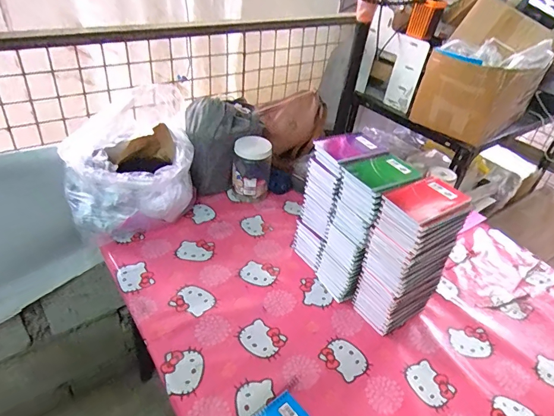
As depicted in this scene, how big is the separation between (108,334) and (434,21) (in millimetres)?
1359

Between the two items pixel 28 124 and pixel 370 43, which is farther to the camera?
pixel 370 43

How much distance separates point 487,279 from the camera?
923mm

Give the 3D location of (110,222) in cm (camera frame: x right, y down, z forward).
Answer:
(-37.1, 3.2, 88.0)

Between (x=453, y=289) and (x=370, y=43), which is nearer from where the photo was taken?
(x=453, y=289)

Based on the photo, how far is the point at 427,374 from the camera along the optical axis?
70.8 cm

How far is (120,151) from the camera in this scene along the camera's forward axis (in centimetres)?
96.1

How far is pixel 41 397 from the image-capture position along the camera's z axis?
46.74 inches

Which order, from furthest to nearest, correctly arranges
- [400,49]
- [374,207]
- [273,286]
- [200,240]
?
[400,49], [200,240], [273,286], [374,207]

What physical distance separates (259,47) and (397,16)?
1.389 feet

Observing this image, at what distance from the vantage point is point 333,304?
82.2cm

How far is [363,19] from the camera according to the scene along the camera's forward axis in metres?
0.996

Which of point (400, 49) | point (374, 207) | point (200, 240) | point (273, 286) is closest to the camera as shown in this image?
point (374, 207)

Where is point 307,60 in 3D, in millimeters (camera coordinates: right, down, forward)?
(98, -473, 1270)

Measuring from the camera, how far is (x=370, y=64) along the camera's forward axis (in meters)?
1.296

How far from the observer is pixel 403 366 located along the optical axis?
720 mm

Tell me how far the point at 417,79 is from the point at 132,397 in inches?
52.05

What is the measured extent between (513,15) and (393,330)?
2.789 feet

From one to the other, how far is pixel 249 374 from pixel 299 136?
2.399 feet

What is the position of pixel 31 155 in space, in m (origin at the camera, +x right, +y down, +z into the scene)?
(-0.537, -0.115, 0.866)

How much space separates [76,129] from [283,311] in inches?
23.97

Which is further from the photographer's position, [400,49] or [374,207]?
[400,49]

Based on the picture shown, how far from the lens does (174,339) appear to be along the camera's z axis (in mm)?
714
